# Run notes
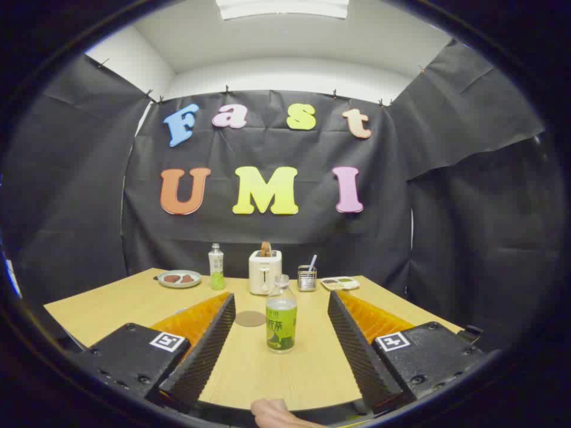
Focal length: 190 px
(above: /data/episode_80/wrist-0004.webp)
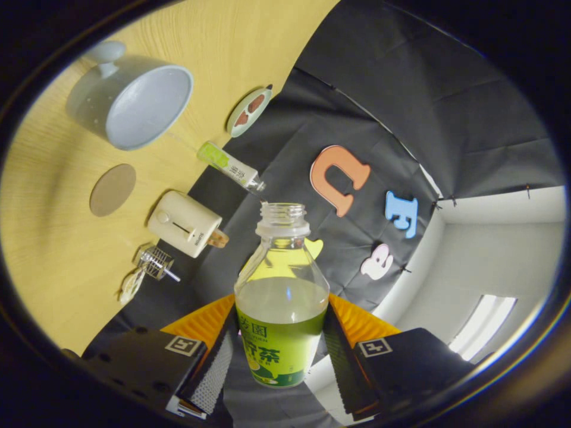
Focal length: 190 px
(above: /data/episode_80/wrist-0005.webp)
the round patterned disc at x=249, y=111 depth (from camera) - 0.538 metres
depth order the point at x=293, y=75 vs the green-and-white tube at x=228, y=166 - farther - the point at x=293, y=75
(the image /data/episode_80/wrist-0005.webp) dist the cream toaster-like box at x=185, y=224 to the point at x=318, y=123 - 0.727 metres
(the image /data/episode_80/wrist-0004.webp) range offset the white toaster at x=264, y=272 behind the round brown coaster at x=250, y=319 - 0.223 metres
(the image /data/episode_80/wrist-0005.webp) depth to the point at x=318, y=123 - 0.771 metres
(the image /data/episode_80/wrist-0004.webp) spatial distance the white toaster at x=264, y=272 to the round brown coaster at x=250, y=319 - 0.240 metres
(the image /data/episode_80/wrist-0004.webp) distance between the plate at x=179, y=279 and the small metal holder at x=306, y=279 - 0.555 metres
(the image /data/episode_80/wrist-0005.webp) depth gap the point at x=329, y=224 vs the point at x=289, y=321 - 0.779 metres
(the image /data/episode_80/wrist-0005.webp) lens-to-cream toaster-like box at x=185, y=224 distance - 0.424 metres
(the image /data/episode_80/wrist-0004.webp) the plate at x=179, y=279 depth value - 0.700 metres
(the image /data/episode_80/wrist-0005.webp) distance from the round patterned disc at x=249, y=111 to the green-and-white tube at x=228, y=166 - 0.258 metres
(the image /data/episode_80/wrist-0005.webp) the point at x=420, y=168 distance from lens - 1.050 metres
